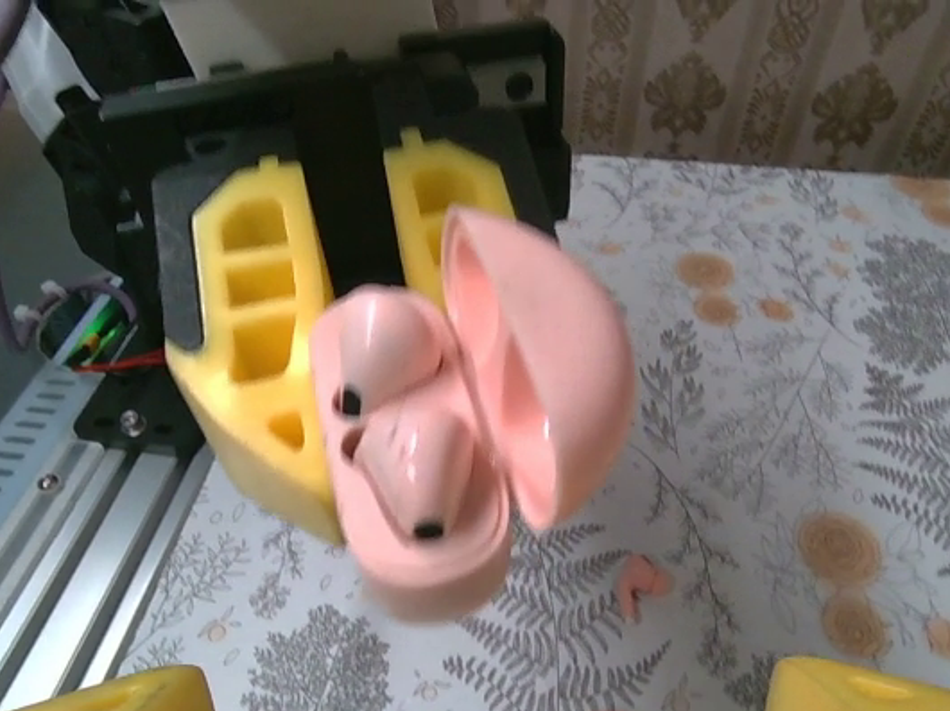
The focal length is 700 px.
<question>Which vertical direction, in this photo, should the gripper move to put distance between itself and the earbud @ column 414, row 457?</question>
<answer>Down.</answer>
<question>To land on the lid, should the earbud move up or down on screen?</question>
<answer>Up.</answer>
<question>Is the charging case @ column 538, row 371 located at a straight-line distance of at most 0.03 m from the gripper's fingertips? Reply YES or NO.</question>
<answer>NO.</answer>
